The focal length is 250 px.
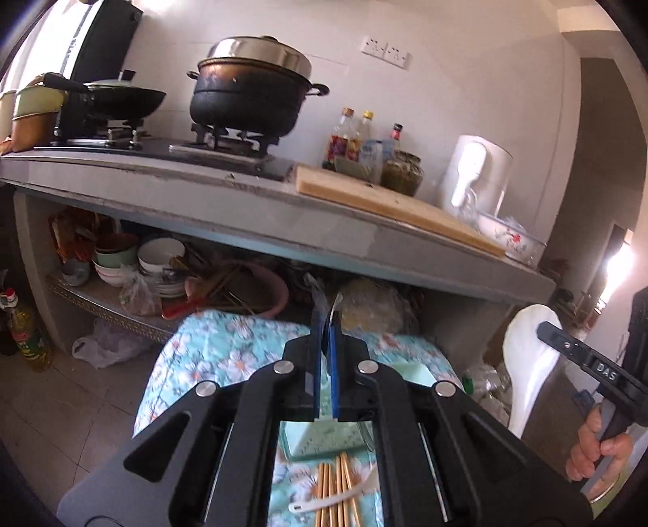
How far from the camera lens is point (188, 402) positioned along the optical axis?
0.058 metres

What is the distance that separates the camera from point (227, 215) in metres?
0.334

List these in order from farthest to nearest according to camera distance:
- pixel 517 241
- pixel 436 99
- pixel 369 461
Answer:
pixel 436 99, pixel 517 241, pixel 369 461

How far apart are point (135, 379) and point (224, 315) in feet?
2.076

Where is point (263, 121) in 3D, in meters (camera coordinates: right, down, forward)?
(-0.131, -0.288, 0.459)

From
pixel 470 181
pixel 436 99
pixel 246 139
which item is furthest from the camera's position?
pixel 436 99

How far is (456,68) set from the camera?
706mm

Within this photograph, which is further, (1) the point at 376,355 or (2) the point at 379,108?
(2) the point at 379,108

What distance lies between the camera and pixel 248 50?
355 mm

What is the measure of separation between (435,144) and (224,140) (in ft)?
2.551

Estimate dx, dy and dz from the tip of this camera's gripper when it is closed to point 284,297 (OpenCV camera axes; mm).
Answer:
(-114, 74, 546)

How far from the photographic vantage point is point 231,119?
425 mm

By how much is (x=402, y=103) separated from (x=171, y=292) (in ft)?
3.292

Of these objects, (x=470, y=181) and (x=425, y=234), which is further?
(x=470, y=181)

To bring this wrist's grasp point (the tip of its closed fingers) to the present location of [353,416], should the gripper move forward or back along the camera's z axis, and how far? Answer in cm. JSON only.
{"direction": "back", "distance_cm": 6.4}

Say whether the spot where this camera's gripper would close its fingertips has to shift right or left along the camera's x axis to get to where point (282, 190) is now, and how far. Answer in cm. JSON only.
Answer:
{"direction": "left", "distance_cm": 6.1}

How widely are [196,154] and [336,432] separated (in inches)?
20.41

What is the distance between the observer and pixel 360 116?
31.03 inches

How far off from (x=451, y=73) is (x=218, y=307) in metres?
1.184

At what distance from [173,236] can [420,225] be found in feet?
2.507

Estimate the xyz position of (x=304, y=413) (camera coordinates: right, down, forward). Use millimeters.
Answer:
(-6, 47, 65)

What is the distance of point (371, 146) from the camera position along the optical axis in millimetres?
732

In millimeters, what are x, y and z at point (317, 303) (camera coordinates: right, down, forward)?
(-24, 129, 706)

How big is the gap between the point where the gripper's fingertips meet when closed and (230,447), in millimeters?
91

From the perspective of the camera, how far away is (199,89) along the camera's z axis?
0.398m

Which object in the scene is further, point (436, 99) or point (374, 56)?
point (436, 99)

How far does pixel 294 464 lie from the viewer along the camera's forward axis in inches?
9.82
